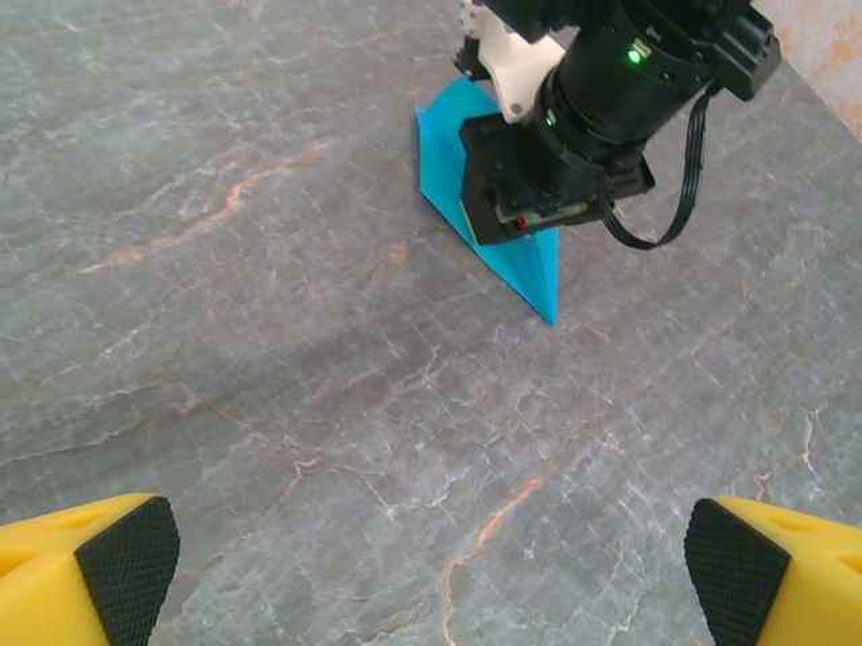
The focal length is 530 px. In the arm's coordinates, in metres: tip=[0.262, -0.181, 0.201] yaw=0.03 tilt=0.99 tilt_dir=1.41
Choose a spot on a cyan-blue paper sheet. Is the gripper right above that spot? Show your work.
Cyan-blue paper sheet: at (525, 261)
Spot straight below the gripper: (328, 584)
Error right in the image ≈ 0.116 m
Error up in the image ≈ 0.200 m
Image right, in the arm's axes = (cos(yaw), sin(yaw)) = (cos(0.03), sin(0.03)) = (1.000, 0.030)
Image up, in the arm's axes = (-sin(yaw), cos(yaw)) = (-0.030, 1.000)
Move = error right × image right + error up × image up = 0.116 × (1.000, 0.030) + 0.200 × (-0.030, 1.000) = (0.110, 0.203) m
Target = tip + move = (0.262, -0.181) + (0.110, 0.203) = (0.372, 0.022) m
Length of the move = √(0.110² + 0.203²) = 0.231 m
Lined up (within 0.02 m)? 0.231 ≥ 0.02, so no
